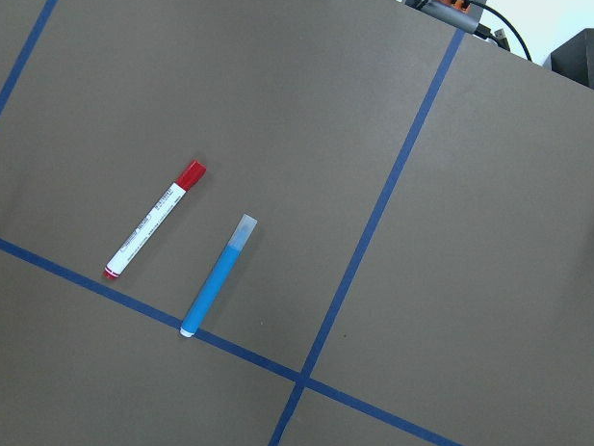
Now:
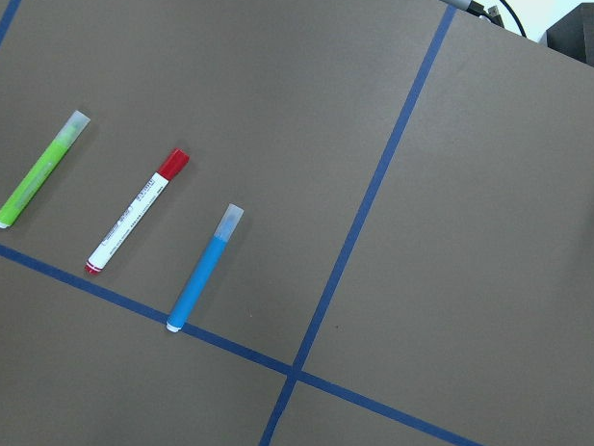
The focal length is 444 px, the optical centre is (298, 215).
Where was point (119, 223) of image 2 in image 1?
[138, 230]
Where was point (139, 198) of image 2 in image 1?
[157, 207]
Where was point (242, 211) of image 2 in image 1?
[255, 221]
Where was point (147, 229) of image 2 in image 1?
[164, 237]
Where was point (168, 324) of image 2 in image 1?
[182, 329]
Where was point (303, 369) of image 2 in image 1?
[311, 376]
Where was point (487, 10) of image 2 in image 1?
[494, 33]
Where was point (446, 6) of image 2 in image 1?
[454, 29]
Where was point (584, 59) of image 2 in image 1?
[587, 82]
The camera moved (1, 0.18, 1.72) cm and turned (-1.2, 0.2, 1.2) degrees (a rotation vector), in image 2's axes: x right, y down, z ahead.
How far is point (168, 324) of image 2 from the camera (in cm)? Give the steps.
Same point in image 1: (182, 329)
Lens distortion: small
With the camera's turn undone = (182, 329) rotated by (1.2, -0.2, -1.2) degrees = (183, 322)
Disparity in x = 183 − 168 = 15 px
Pixels from centre = 183 − 298 = -115 px
Depth = (focal length × move right − pixels from centre × move ahead) / disparity = (444 × 1 − (-115) × 1.72) / 15 = (444 − (-197.8)) / 15 = 641.8 / 15 = 42.8 cm
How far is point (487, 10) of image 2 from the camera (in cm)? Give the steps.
Same point in image 1: (494, 33)
Lens distortion: small
With the camera's turn undone = (494, 33) rotated by (1.2, -0.2, -1.2) degrees = (490, 18)
Disparity in y = 18 − 10 = 8 px, too small to triangulate
Depth by eye ≈ 54.1 cm
